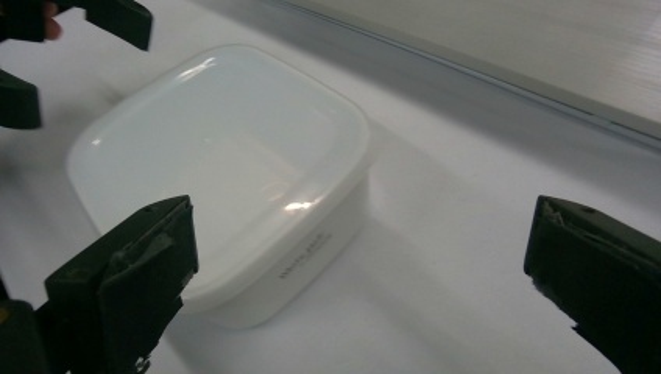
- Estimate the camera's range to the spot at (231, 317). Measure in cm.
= 16.4
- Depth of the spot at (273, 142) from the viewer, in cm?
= 14.5
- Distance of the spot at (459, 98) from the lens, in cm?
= 23.0
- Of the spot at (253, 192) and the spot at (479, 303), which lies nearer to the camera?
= spot at (253, 192)
